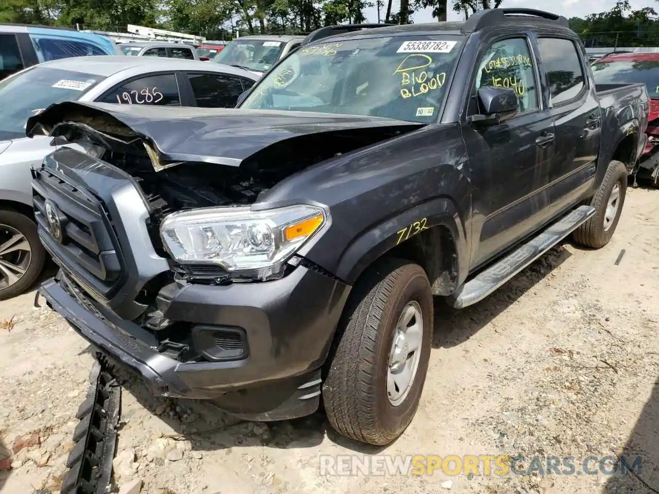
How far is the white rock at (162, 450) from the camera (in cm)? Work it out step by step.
Edge pixels: (148, 447), (175, 447)
True size ≈ 12.9 cm
Apparent size = 175 − 148 = 27 px
Focal length ≈ 520 px
Depth = focal length × true size / apparent size = 520 × 12.9 / 27 = 248.4 cm
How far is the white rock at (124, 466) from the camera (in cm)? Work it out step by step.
Edge pixels: (127, 449), (126, 478)
True size ≈ 13.8 cm
Apparent size = √((127 − 126)² + (478 − 449)²) = 29 px
Depth = focal length × true size / apparent size = 520 × 13.8 / 29 = 247.4 cm
